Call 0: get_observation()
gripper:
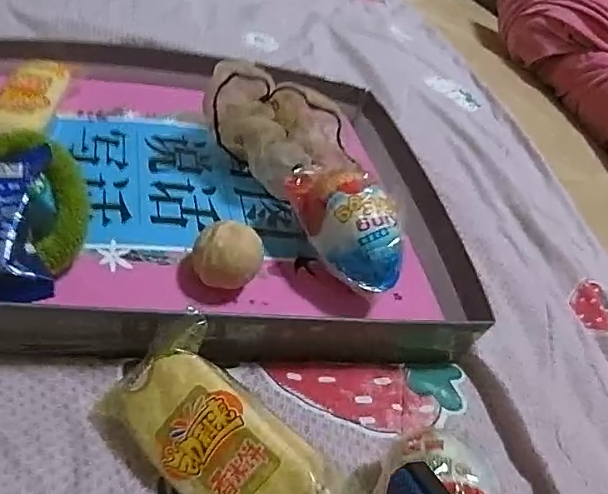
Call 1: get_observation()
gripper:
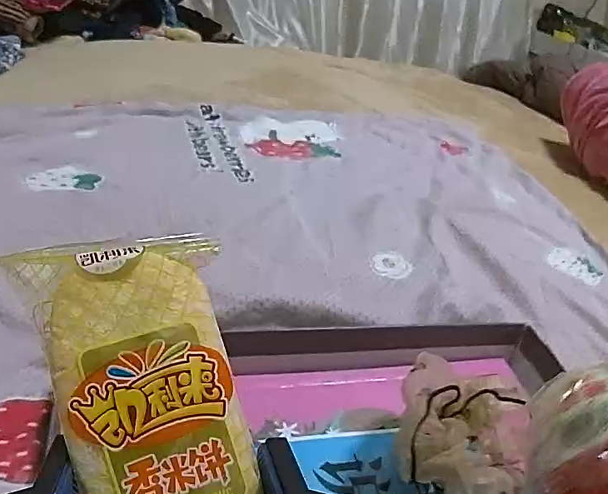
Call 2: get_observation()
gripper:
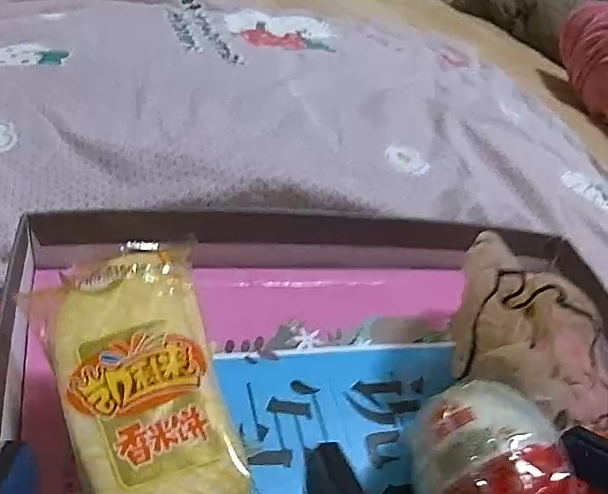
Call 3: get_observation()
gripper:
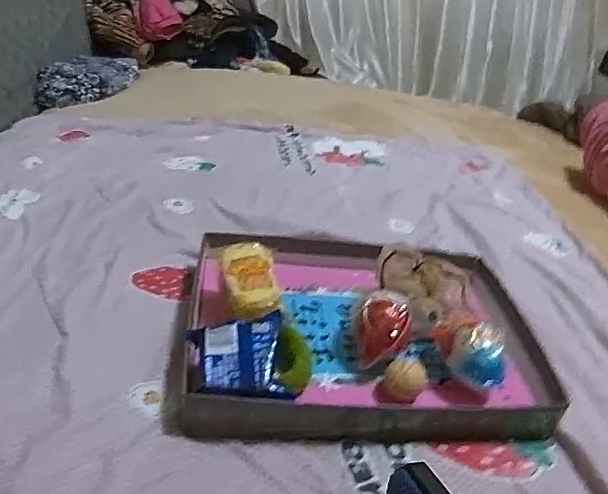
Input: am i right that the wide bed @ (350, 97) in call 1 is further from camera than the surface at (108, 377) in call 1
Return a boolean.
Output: True
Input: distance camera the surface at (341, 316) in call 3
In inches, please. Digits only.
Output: 18.3
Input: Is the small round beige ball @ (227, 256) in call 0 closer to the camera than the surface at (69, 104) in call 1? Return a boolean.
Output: True
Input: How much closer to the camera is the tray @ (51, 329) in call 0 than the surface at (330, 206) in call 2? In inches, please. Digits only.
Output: 3.9
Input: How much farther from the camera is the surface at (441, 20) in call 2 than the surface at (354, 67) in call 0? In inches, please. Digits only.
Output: 22.8
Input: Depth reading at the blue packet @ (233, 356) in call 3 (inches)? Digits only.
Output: 13.4
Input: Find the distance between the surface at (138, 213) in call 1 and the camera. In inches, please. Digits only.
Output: 16.4
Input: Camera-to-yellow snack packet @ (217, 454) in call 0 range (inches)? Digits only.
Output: 6.4
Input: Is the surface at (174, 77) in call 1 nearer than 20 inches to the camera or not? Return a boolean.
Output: False
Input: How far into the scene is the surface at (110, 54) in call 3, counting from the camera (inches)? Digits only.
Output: 64.3
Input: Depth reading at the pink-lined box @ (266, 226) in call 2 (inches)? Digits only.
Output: 9.1
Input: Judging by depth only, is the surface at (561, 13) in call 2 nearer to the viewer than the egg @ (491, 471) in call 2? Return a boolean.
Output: False
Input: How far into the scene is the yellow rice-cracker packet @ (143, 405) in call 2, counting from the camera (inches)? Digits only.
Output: 4.6
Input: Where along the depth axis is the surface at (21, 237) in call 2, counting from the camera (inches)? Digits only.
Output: 6.9
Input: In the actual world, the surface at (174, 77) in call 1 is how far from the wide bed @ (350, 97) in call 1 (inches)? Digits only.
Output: 13.2
